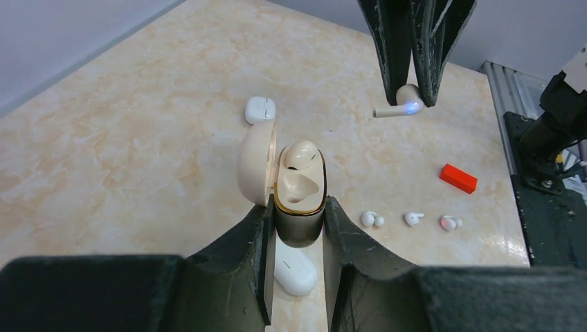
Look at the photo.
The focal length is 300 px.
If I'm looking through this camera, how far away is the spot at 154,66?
Approximately 50 centimeters.
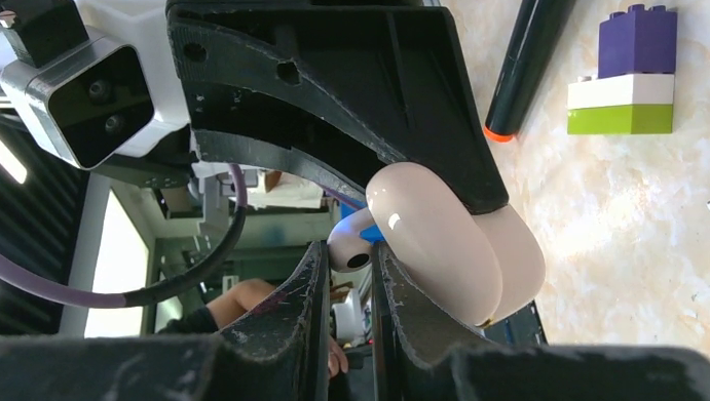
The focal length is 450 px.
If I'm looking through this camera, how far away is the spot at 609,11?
Approximately 33 centimeters.
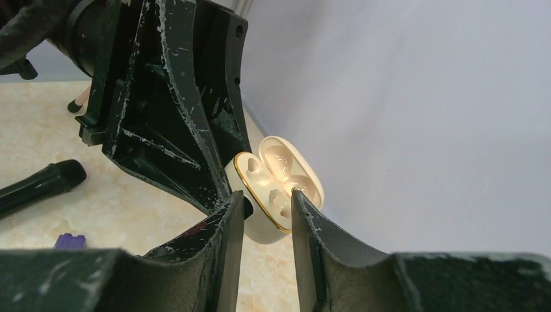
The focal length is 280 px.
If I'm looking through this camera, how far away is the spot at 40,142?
Approximately 48 centimeters.
